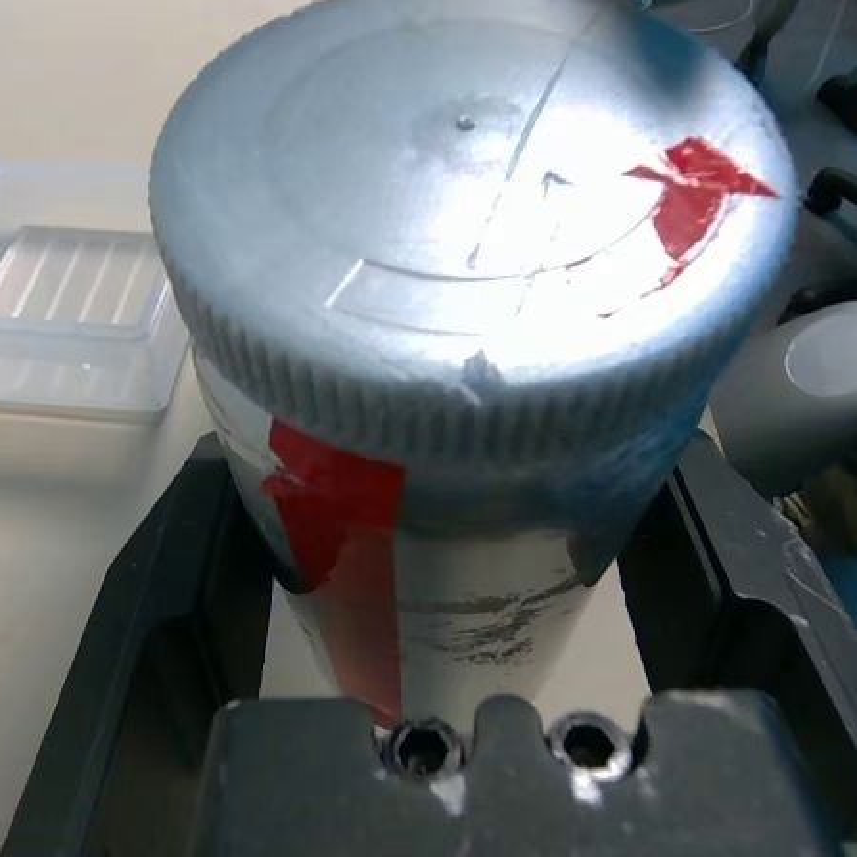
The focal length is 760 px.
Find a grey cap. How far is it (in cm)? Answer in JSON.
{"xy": [472, 219], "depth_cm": 7.0}
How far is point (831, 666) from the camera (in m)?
0.08
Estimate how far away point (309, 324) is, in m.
0.06
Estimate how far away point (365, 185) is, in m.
0.07
